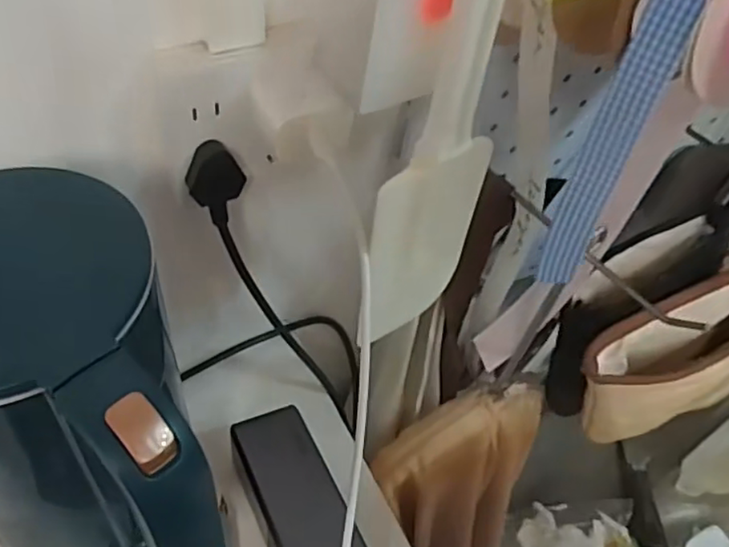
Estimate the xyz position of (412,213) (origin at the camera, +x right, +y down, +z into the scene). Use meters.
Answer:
(0.018, -0.026, 0.296)

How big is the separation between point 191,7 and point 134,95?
5.7cm

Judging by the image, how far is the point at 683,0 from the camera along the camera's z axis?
10.12 inches

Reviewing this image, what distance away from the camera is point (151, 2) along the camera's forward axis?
309 millimetres

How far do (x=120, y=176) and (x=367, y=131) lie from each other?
15.5cm

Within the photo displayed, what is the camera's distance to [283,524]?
0.361 m

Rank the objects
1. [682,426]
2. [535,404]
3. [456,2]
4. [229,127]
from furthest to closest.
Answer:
[682,426]
[535,404]
[229,127]
[456,2]

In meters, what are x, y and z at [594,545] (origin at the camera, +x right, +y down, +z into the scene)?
(0.210, 0.262, 0.637)

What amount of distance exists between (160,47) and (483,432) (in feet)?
1.159

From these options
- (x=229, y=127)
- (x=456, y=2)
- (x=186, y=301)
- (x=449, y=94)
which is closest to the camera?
(x=456, y=2)

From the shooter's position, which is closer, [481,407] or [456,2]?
[456,2]

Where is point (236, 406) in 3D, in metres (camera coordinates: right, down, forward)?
(-0.103, 0.106, 0.477)

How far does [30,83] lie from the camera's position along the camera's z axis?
306 mm

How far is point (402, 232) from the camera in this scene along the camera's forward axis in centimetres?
30.1

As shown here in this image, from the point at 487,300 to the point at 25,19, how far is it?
348 mm

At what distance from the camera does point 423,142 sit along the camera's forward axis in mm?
280

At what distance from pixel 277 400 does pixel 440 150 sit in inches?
11.29

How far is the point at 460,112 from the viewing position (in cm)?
27.3

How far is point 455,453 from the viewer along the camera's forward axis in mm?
502

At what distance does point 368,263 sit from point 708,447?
0.582 meters

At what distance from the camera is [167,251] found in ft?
1.461

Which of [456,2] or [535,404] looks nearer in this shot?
[456,2]

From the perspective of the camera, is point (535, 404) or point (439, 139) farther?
point (535, 404)
